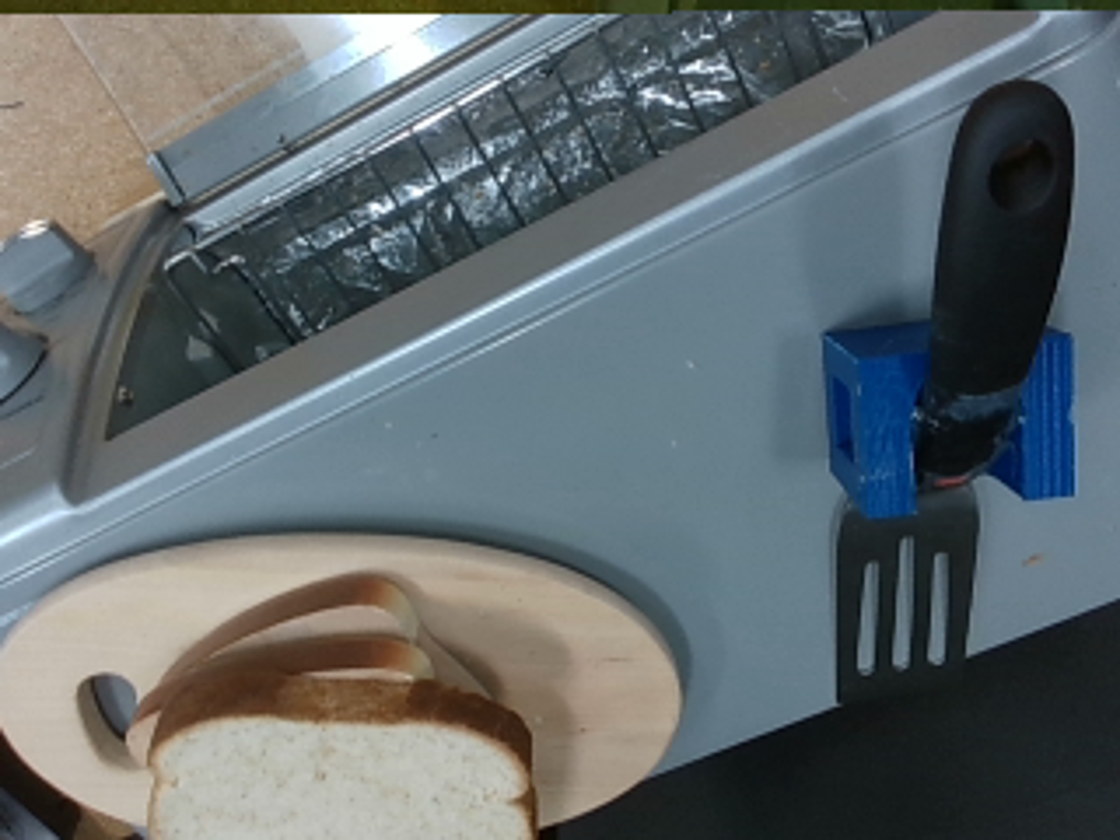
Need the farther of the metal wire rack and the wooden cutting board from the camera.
the metal wire rack
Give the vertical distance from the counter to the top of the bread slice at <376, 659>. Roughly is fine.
49 mm
